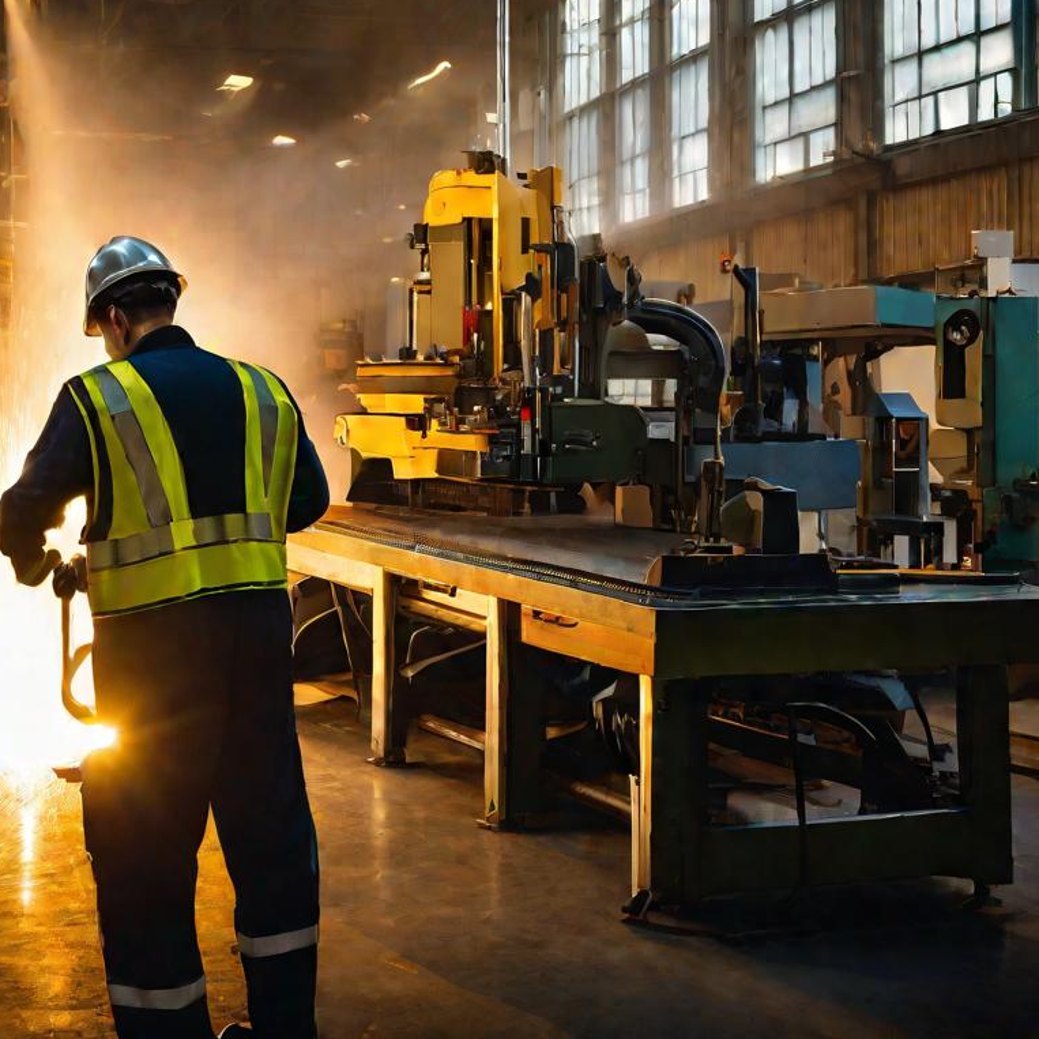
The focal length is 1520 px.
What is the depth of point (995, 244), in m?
6.324
